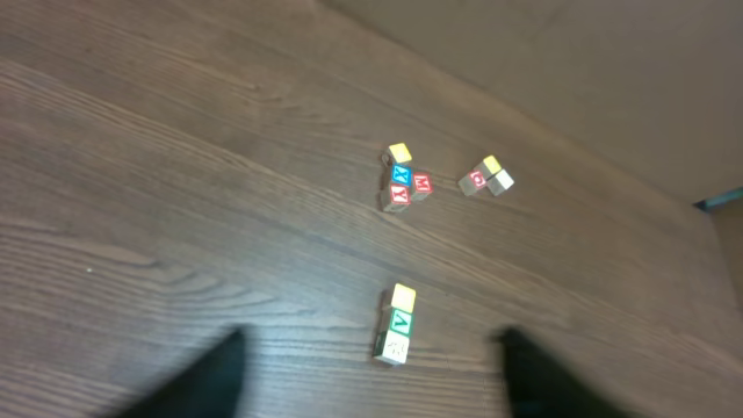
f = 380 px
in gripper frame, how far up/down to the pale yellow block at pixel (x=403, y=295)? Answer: 23.2 centimetres down.
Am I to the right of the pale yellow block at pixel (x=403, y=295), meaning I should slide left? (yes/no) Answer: No.
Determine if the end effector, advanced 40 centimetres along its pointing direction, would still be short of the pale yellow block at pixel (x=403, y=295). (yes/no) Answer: No.
